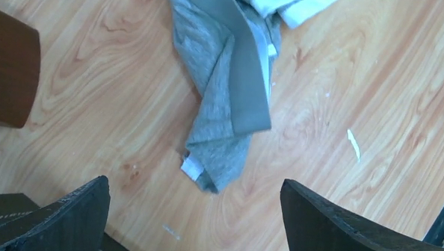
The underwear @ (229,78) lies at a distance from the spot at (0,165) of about 0.221 m.
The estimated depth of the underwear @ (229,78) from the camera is 0.278 m.
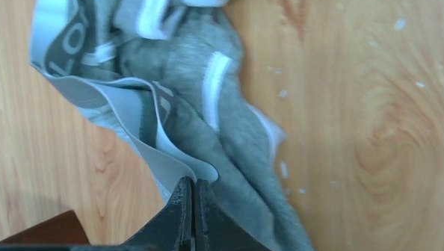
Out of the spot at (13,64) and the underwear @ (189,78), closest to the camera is the underwear @ (189,78).
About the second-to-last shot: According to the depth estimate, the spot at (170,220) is 0.293 m from the camera.
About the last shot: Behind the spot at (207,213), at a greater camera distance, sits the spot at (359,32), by 0.044 m.
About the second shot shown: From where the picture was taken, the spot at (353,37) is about 0.144 m away.
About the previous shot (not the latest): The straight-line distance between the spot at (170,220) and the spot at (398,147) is 0.235 m.
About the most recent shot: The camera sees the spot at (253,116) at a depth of 0.159 m.
